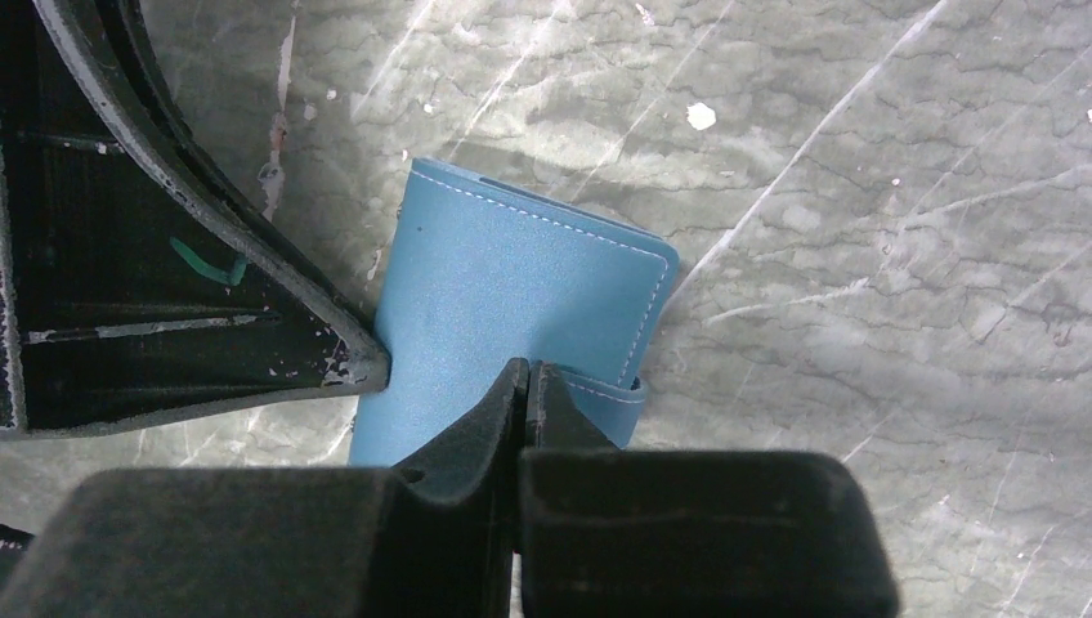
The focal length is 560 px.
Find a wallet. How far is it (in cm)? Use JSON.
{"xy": [524, 280], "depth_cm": 15.2}
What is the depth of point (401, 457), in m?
0.174
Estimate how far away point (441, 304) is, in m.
0.158
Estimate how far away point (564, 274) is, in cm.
15.0
